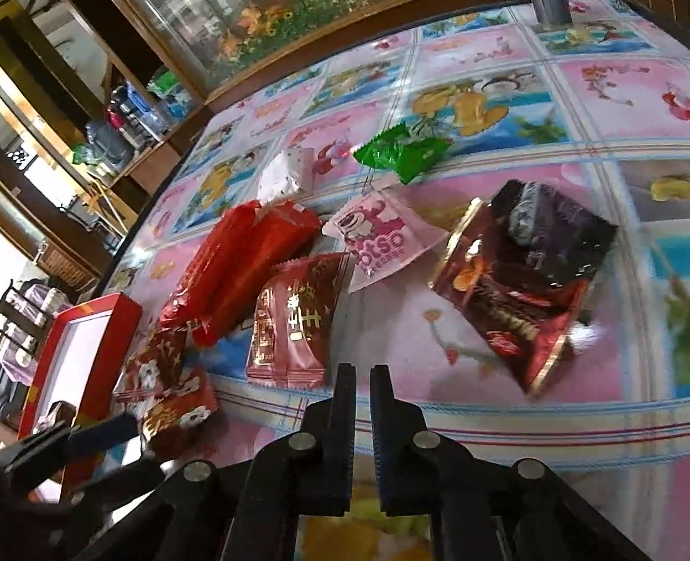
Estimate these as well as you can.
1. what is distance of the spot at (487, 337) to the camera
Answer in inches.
Approx. 4.6in
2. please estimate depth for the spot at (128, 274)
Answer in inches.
Approx. 15.6in
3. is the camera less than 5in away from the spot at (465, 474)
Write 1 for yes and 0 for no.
1
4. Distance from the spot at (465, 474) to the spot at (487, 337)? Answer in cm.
Approx. 6.3cm
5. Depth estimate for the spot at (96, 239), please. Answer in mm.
Approx. 3144mm
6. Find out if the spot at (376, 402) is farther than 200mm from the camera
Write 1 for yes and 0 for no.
0
